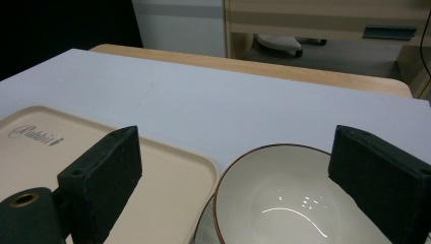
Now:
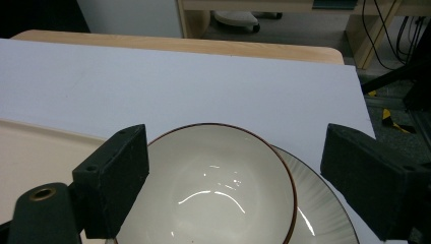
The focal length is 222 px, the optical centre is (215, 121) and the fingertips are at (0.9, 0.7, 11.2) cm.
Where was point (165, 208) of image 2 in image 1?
[243, 222]
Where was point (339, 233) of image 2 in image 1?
out of view
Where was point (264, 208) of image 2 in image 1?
[349, 233]
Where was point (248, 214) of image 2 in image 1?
[329, 238]
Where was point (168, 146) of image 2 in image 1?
[249, 165]
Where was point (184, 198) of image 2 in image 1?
[260, 214]
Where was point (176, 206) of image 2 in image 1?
[253, 221]
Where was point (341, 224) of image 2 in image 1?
out of view
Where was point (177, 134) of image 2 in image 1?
[257, 154]
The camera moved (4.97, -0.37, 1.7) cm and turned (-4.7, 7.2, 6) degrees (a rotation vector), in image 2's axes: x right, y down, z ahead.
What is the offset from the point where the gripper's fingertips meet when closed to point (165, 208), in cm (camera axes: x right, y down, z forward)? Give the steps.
In image 1: (243, 222)
Lens distortion: small
With the camera's turn undone = (243, 222) rotated by (4.7, -7.2, -6) degrees = (224, 198)
Parallax in x = 224 - 165 = 59 px
Pixels from centre = 224 - 215 = 9 px
Depth = (focal length * move right - pixels from centre * move ahead) / parallax = (222 * 4.97 - 9 * 1.7) / 59 = (1103.34 - 15.3) / 59 = 1088.04 / 59 = 18.4 cm
Right of the camera = (x - centre x) * depth / focal length = (165 - 215) * 18.4 / 222 = -4.1 cm
Down from the camera = (y - centre y) * depth / focal length = (208 - 121) * 18.4 / 222 = 7.2 cm
Offset = (right, down, depth) - fingertips = (-4.1, 7.2, 18.4) - (0.9, 0.7, 11.2) = (-5.0, 6.5, 7.2) cm
If I closed now, would that point be between the fingertips? no
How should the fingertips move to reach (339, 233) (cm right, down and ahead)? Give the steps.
In image 1: out of view, so can't triangulate
Depth by eye: about 16.4 cm
Right of the camera: about 9.3 cm
Down from the camera: about 8.4 cm
Offset = (right, down, depth) - fingertips = (9.3, 8.4, 16.4) - (0.9, 0.7, 11.2) = (8.4, 7.7, 5.2) cm
If I closed now, would that point be between the fingertips? no
